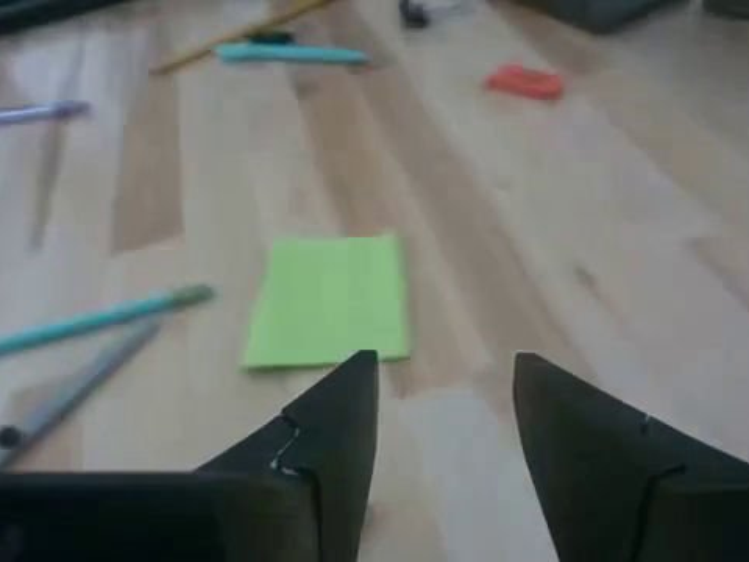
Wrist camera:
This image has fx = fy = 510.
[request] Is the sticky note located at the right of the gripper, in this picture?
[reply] no
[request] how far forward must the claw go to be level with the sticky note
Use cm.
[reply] Still 13.3 centimetres.
